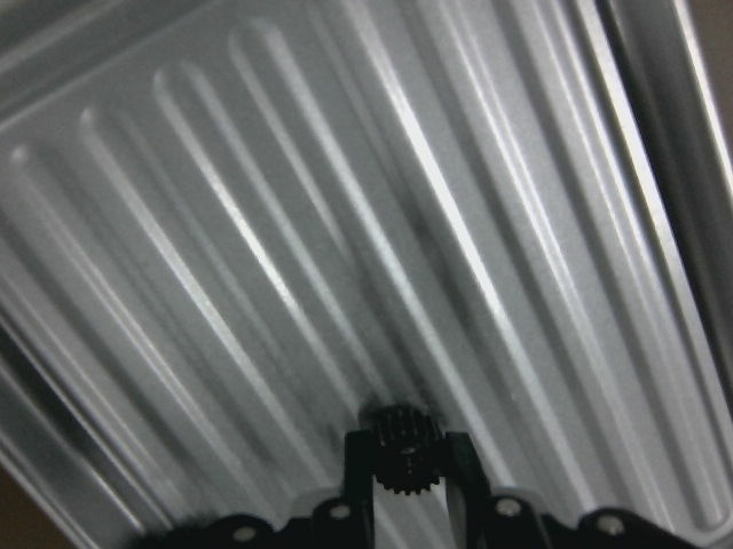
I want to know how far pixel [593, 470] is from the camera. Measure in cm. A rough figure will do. Close to 17cm.
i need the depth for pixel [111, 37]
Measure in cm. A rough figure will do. Close to 12cm.
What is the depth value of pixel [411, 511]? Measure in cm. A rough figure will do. It's 17cm away.
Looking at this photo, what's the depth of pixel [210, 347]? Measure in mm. It's 147mm away.
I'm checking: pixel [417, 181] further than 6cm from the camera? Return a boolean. True
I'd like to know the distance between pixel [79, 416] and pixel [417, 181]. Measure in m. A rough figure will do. Estimated: 0.11m.
